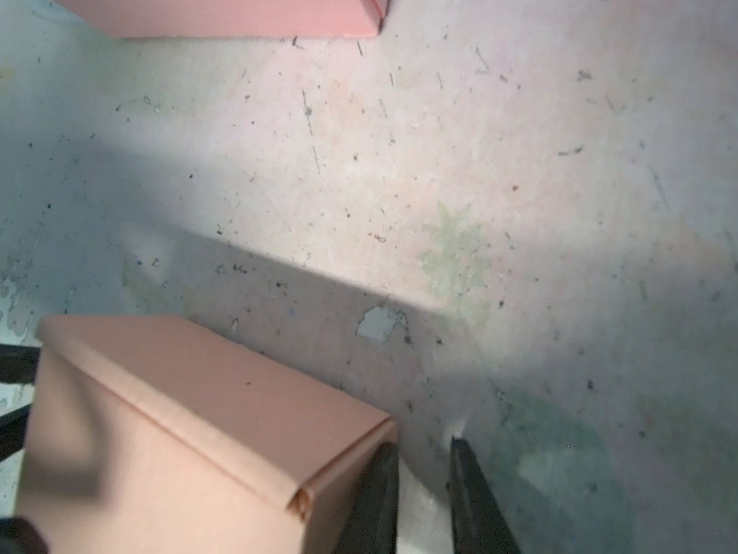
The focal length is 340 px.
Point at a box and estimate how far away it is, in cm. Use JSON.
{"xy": [192, 449], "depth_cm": 7.6}
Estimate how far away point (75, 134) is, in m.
0.178
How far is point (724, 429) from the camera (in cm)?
7.7
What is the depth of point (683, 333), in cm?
8.1
